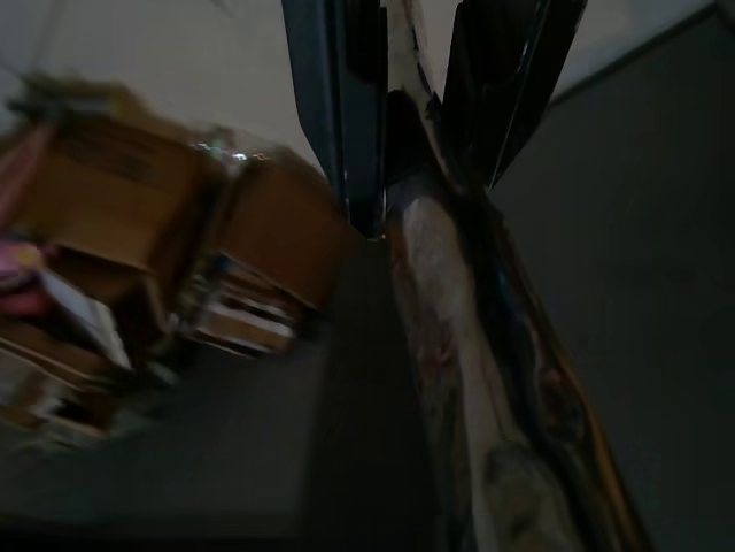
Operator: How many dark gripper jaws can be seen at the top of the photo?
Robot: Two jaws
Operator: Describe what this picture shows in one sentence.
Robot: A dim, blurry view of dark gripper jaws around a shiny, reflective pole, with a jumble of brown boxes on the left.
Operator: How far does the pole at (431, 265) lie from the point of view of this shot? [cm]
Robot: Roughly 6.2 cm.
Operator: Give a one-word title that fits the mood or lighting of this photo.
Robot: Gloom
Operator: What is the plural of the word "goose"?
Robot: Geese
